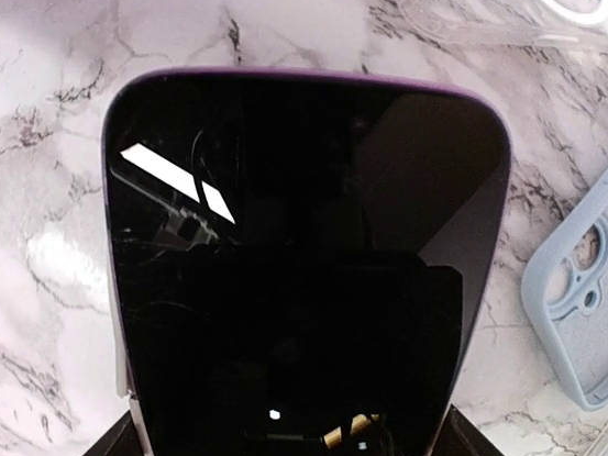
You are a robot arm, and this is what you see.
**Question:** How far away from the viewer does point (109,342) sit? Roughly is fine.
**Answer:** 0.10 m

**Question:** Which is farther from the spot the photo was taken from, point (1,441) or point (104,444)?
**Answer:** point (1,441)

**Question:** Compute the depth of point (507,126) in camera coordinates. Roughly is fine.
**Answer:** 0.10 m

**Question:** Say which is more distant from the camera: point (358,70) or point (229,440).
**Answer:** point (358,70)

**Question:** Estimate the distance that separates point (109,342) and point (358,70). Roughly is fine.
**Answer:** 0.11 m

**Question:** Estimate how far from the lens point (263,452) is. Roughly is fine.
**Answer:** 0.07 m

